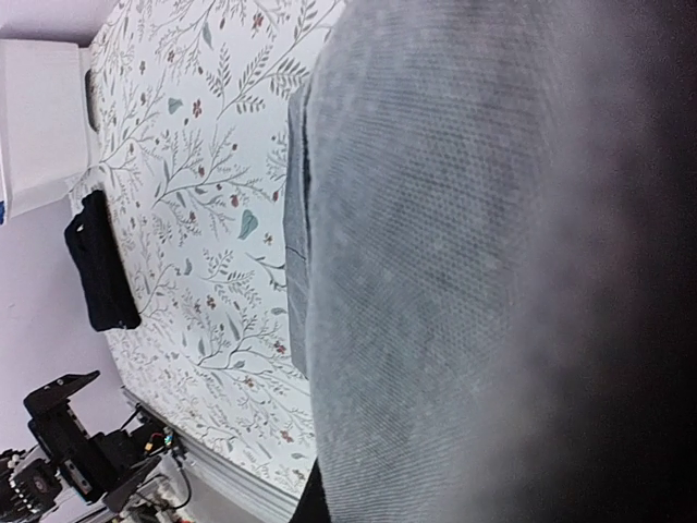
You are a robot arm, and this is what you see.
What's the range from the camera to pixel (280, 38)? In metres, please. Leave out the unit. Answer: 0.236
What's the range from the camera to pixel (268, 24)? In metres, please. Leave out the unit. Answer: 0.238
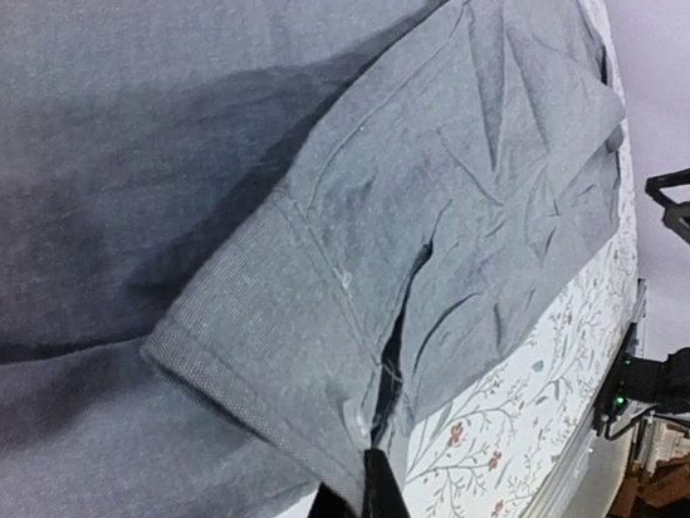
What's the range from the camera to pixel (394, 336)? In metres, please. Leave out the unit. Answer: 0.182
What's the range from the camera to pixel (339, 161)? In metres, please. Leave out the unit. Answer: 0.158
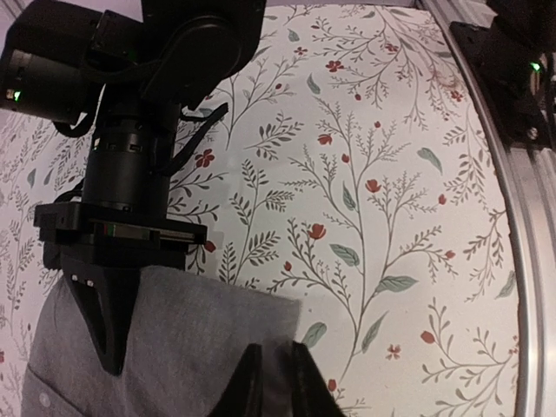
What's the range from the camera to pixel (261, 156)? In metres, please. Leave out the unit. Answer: 0.243
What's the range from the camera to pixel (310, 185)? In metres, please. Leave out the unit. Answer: 0.225
